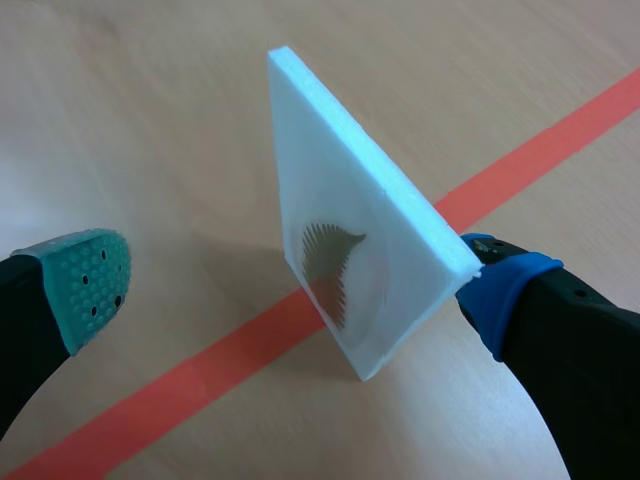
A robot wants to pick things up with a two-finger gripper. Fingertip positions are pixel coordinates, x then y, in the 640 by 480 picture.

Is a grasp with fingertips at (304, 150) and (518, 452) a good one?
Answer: No

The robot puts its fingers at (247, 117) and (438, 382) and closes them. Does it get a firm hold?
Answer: Yes

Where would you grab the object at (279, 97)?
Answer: [[257, 249], [418, 181]]

